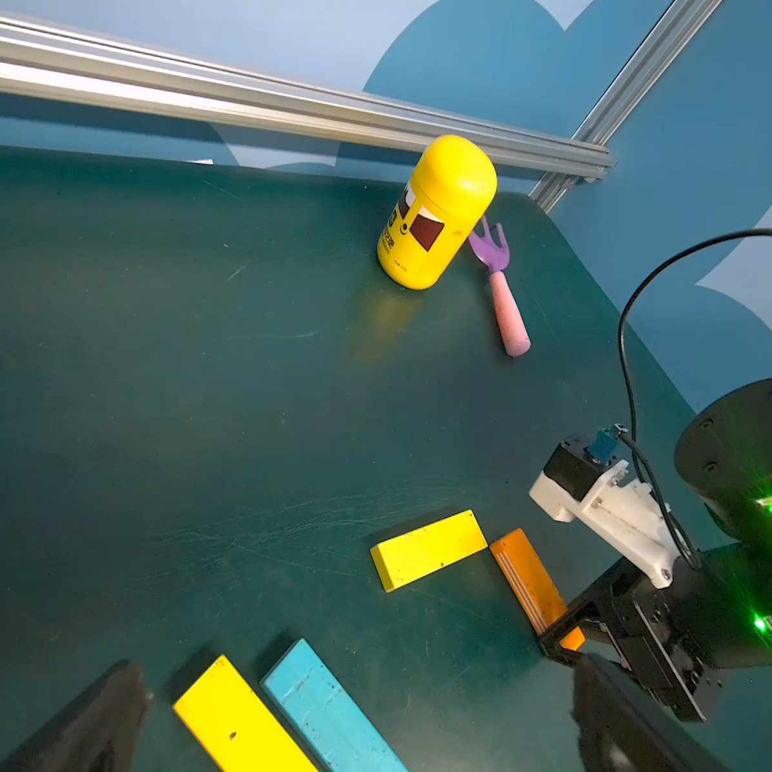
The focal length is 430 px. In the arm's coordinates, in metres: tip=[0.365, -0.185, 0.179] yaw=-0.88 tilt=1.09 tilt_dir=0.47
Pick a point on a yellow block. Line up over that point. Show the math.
Yellow block: pixel (244, 738)
Where the gripper would land: (236, 685)
Error right in the image: about 0.007 m
Error up in the image: about -0.020 m
Image right, in the arm's axes = (cos(yaw), sin(yaw)) = (cos(-0.88), sin(-0.88)) = (0.637, -0.771)
Image up, in the arm's axes = (-sin(yaw), cos(yaw)) = (0.771, 0.637)
Move = error right * image right + error up * image up = 0.007 * (0.637, -0.771) + (-0.020) * (0.771, 0.637) = (-0.011, -0.018) m
Goal = tip + move = (0.365, -0.185) + (-0.011, -0.018) = (0.354, -0.203) m
Distance to move = sqrt((-0.011)^2 + (-0.018)^2) = 0.021 m
Lined up before moving (within 0.02 m)? 0.021 >= 0.02, so no
